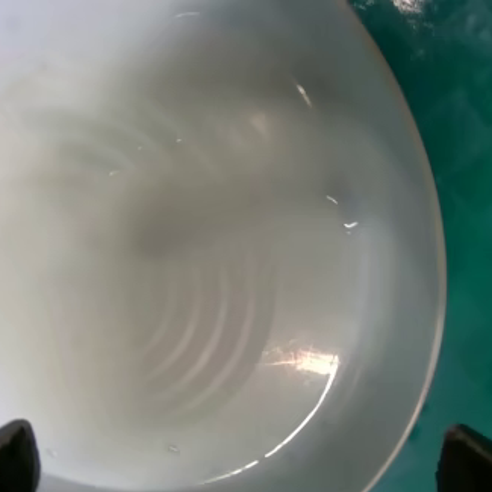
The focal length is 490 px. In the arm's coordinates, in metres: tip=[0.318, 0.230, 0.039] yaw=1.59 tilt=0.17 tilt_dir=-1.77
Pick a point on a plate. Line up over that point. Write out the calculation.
Plate: at (135, 256)
Spot straight below the gripper: (262, 341)
Gap right in the image ~ -0.036 m
Gap up in the image ~ 0.022 m
Image right, in the arm's axes = (cos(yaw), sin(yaw)) = (cos(1.59), sin(1.59)) = (-0.019, 1.000)
Image up, in the arm's axes = (-sin(yaw), cos(yaw)) = (-1.000, -0.019)
Move = gap right * image right + gap up * image up = -0.036 * (-0.019, 1.000) + 0.022 * (-1.000, -0.019) = (-0.021, -0.036) m
Target = tip + move = (0.318, 0.230) + (-0.021, -0.036) = (0.297, 0.194) m
Distance to move = sqrt((-0.021)**2 + (-0.036)**2) = 0.042 m
Already lined up (within 0.02 m)? 0.042 >= 0.02, so no
